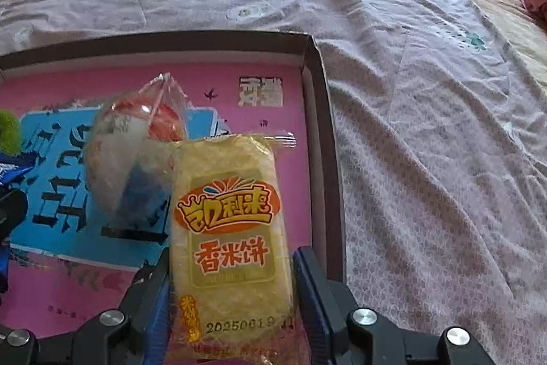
The small yellow snack — how wide is it in reality (cm)? Answer in a sentence.
Width-wise, the small yellow snack comes in at 3.7 centimeters.
Depth reading at the small yellow snack (cm)? Answer in a sentence.
Looking through the camera, the small yellow snack is about 9.7 centimeters away.
